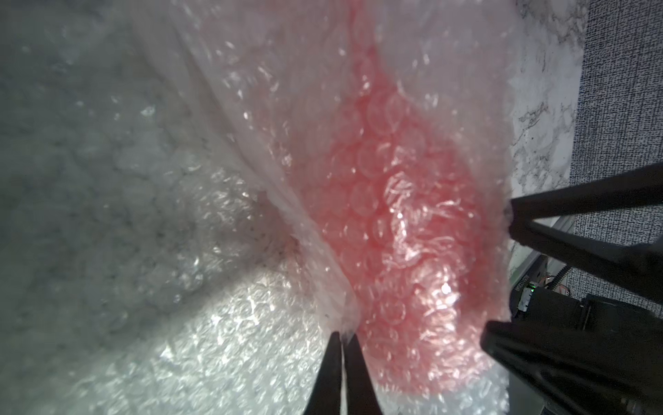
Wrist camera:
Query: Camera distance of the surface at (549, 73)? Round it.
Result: About 12 inches.
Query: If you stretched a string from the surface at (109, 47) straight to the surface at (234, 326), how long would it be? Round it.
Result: About 5 inches.
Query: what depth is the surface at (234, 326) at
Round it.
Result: About 5 inches.
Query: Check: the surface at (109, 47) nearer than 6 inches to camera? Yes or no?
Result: Yes.
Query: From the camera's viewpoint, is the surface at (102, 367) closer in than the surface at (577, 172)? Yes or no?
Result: Yes.
